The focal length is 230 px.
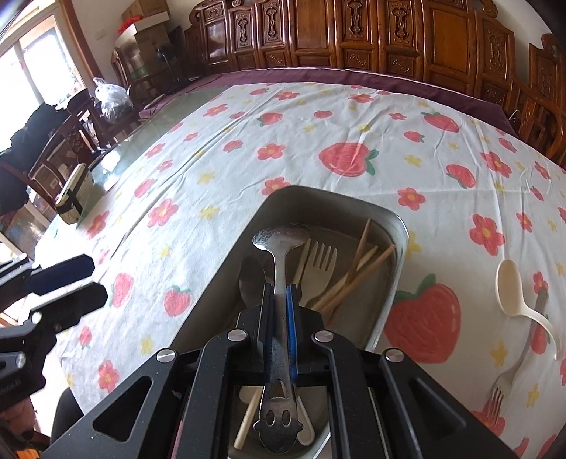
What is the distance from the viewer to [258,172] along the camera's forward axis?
30.6 cm

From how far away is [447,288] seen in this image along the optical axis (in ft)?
0.546

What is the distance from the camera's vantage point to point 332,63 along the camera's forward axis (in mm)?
924

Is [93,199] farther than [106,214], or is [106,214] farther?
[93,199]

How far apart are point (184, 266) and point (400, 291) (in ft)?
0.729

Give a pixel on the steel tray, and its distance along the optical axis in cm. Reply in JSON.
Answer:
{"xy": [222, 282], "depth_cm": 16.7}

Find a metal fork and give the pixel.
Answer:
(502,385)

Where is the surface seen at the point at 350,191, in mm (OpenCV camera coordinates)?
(78, -45, 255)

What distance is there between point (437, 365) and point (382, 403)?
133 mm

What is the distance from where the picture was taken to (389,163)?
0.274m

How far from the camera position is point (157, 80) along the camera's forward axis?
1192 mm

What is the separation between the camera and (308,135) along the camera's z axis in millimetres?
342

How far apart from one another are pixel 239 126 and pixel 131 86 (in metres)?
1.378

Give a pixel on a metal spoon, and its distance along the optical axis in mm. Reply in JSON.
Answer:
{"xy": [281, 267], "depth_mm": 130}

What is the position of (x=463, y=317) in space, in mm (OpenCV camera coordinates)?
(165, 78, 146)

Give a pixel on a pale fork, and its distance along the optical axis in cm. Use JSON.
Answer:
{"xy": [318, 263], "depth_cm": 20.3}

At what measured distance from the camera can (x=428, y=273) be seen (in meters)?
0.180

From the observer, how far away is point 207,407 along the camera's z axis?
4.5 cm

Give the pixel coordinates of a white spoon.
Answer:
(517, 293)

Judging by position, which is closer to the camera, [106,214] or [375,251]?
[375,251]

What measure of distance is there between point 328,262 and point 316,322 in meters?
0.113

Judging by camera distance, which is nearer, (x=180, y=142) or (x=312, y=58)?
(x=180, y=142)
